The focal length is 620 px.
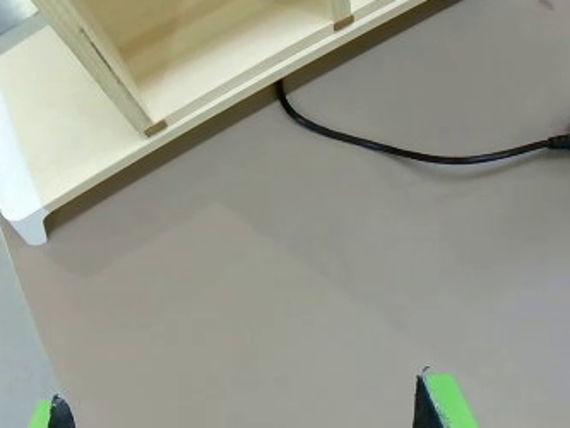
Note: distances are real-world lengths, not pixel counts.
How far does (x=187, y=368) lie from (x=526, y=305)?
0.973 ft

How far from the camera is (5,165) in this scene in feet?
1.806

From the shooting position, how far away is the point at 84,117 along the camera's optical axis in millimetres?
554

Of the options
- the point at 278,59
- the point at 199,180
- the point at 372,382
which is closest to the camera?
the point at 372,382

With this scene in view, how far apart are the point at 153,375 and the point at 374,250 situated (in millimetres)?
222

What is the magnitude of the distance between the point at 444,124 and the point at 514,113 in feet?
0.228

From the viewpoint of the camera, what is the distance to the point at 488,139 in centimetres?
54.8

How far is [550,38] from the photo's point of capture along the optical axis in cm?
57.2

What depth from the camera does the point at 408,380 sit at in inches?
19.41

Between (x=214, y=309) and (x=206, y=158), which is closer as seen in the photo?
(x=214, y=309)

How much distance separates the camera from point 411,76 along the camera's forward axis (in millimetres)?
578

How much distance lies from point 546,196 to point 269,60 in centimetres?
27.5

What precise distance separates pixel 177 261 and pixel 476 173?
0.924ft

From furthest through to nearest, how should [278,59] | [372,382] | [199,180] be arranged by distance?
[199,180] → [278,59] → [372,382]

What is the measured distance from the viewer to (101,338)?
1.777 feet

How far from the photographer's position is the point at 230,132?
23.03 inches

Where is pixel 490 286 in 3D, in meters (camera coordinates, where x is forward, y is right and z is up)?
(0.507, 0.175, -0.062)

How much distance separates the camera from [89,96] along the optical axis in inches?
22.11

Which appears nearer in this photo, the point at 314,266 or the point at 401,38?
the point at 314,266

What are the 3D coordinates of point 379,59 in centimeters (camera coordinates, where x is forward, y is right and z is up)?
(58.8, 9.2, 15.1)

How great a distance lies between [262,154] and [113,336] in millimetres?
216

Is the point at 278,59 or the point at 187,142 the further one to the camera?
the point at 187,142

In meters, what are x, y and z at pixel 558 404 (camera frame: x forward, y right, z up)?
(0.467, 0.229, -0.159)
